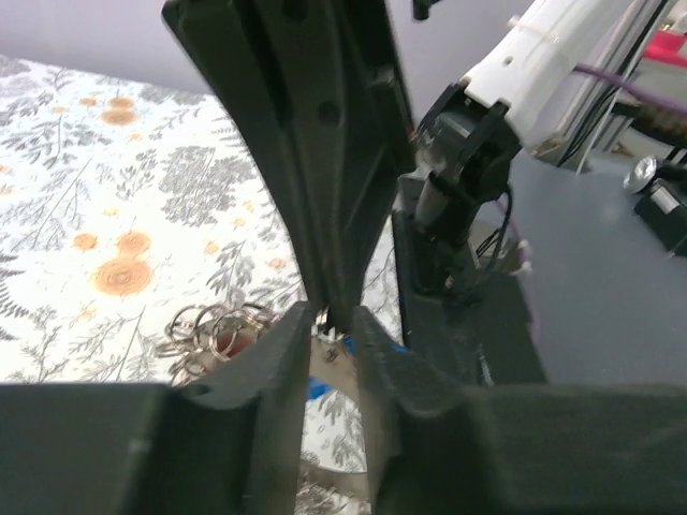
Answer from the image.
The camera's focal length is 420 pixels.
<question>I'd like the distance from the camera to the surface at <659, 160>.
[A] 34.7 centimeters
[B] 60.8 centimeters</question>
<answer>B</answer>
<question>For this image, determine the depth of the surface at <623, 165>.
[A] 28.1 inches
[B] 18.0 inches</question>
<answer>A</answer>
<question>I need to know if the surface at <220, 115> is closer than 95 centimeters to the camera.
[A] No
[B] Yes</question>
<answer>B</answer>
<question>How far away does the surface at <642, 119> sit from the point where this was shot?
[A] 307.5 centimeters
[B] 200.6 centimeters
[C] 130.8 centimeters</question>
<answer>C</answer>
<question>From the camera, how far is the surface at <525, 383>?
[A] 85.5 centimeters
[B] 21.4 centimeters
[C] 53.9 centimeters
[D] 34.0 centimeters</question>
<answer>D</answer>
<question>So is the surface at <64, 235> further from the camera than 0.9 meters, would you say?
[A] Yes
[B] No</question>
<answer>B</answer>
